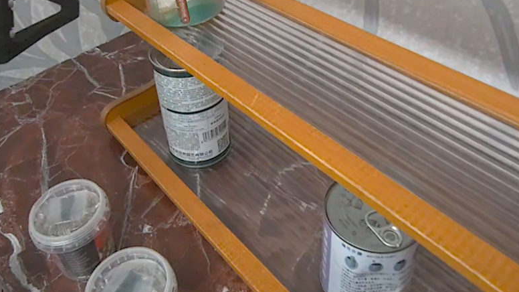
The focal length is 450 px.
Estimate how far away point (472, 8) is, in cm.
52.8
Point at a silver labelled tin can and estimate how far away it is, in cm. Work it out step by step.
Position in the image: (368, 251)
Endpoints: (322, 250), (414, 256)
Size in pixels = sqrt((414 - 322)^2 + (256 - 250)^2) = 92 px
True size: about 6.6 cm
Depth = focal length * true size / size in pixels = 450 * 6.6 / 92 = 32.3 cm
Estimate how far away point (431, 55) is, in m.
0.597
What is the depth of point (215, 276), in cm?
42.3
